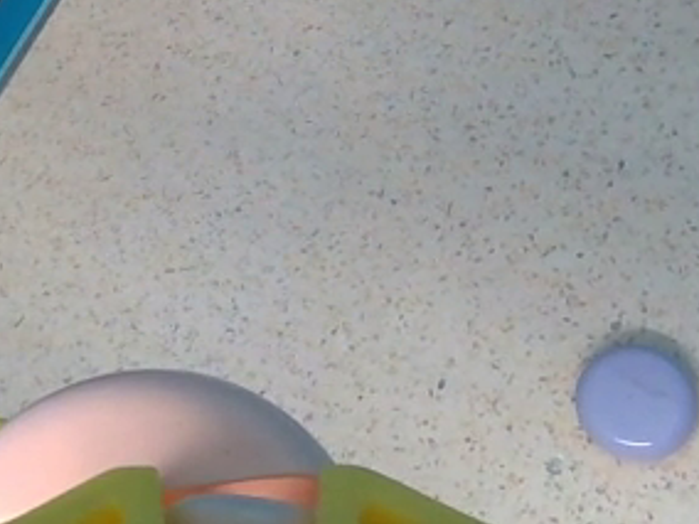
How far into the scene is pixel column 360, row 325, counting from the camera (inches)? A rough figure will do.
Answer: Depth: 20 inches.
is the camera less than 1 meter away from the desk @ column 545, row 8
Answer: yes
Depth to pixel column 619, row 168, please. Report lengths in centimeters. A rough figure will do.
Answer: It's 50 centimeters away.
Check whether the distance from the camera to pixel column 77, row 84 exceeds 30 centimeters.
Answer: yes
